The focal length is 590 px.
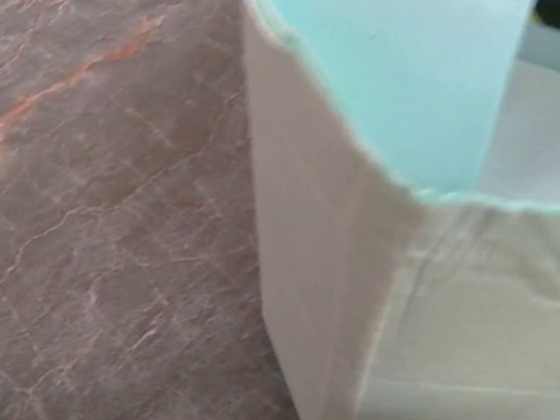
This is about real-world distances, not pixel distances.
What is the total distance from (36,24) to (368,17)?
173 millimetres

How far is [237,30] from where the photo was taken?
22.9 centimetres

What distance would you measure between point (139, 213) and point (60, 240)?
2.5 cm

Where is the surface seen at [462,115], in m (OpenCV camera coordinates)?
(0.027, -0.014, 0.089)

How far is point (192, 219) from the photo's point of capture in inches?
7.05

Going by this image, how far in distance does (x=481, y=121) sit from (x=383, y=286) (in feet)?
0.103

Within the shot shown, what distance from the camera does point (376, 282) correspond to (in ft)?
0.245

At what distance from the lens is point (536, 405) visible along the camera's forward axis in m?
0.096

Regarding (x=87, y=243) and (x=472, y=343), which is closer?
(x=472, y=343)

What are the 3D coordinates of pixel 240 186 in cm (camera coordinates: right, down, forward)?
(-1.3, -0.7, 18.9)

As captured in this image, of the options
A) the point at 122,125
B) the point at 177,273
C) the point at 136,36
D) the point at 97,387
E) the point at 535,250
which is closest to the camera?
the point at 535,250

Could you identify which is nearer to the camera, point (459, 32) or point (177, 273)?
point (459, 32)

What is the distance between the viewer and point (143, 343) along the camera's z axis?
0.155 meters

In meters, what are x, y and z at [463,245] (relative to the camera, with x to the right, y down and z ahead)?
(0.020, 0.004, 0.065)

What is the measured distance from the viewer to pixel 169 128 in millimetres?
198

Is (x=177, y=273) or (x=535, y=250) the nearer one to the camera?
(x=535, y=250)

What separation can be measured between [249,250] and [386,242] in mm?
110

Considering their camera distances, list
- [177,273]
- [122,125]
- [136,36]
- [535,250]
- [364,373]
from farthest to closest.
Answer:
[136,36] → [122,125] → [177,273] → [364,373] → [535,250]

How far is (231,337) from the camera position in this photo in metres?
0.160

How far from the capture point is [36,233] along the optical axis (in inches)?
6.65

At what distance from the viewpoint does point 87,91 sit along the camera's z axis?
20.2cm

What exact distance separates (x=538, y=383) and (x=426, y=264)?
0.037 metres
